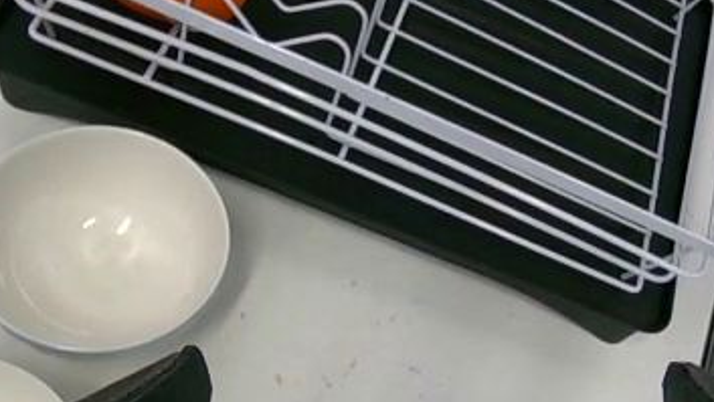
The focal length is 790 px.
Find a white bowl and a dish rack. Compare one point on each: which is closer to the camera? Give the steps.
White bowl: at (96, 231), depth ~ 40.6 cm
Dish rack: at (541, 99), depth ~ 50.1 cm
Compare the depths: 40.6 < 50.1
Answer: white bowl
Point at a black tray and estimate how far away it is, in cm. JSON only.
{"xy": [43, 79], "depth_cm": 40.9}
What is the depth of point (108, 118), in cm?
42.1
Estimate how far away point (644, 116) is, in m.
0.53
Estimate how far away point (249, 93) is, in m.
0.41
